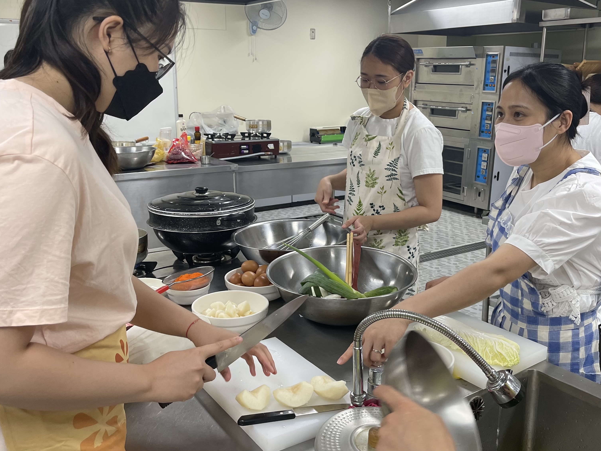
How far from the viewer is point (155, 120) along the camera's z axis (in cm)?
628

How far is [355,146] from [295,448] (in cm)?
163

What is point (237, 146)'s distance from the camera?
4902mm

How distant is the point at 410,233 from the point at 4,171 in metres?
1.84

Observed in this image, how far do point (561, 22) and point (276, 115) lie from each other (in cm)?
356

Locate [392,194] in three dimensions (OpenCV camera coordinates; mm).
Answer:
(397, -135, 2277)

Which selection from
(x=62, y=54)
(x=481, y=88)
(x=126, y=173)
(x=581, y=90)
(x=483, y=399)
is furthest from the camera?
(x=481, y=88)

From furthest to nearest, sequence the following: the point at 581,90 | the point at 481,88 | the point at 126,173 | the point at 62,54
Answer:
1. the point at 481,88
2. the point at 126,173
3. the point at 581,90
4. the point at 62,54

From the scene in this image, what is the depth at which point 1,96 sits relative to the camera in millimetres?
715

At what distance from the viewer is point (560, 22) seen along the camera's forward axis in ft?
16.7

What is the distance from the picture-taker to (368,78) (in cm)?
228

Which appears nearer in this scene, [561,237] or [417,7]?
[561,237]

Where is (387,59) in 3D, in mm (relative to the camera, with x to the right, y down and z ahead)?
(365, -699, 2223)

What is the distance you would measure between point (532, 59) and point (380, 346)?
5.83 m

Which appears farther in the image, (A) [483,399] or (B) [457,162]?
(B) [457,162]

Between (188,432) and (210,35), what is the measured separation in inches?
238

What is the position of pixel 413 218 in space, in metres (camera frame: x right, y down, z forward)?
(0.46, -0.03, 2.14)

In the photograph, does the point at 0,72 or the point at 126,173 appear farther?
the point at 126,173

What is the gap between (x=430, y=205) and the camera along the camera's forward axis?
2.15 metres

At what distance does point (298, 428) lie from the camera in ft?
3.45

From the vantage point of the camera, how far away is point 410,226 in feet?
7.10

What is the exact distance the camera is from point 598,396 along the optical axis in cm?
117

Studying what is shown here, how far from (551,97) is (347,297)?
0.85 metres
